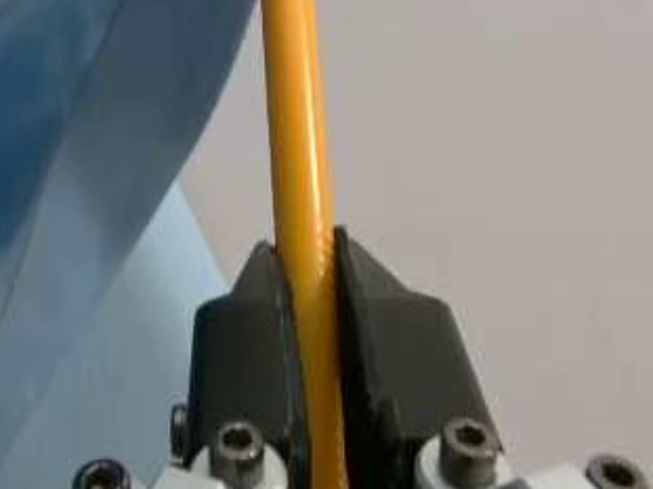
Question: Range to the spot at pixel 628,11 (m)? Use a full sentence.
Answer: The camera is separated from the spot at pixel 628,11 by 0.580 m.

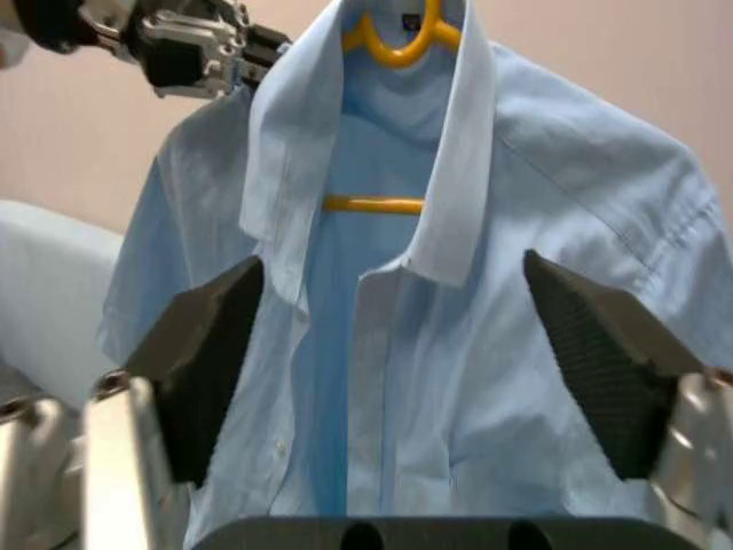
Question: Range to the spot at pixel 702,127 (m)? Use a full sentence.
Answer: The camera is separated from the spot at pixel 702,127 by 0.526 m.

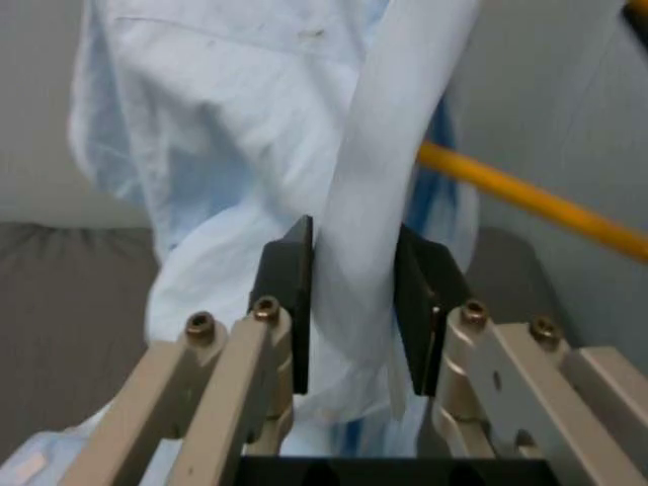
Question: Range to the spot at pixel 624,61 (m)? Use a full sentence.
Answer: The camera is separated from the spot at pixel 624,61 by 0.452 m.

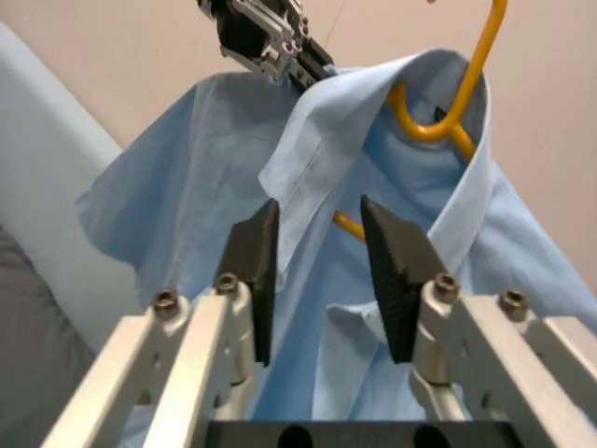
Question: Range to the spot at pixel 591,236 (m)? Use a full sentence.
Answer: The camera is separated from the spot at pixel 591,236 by 0.578 m.

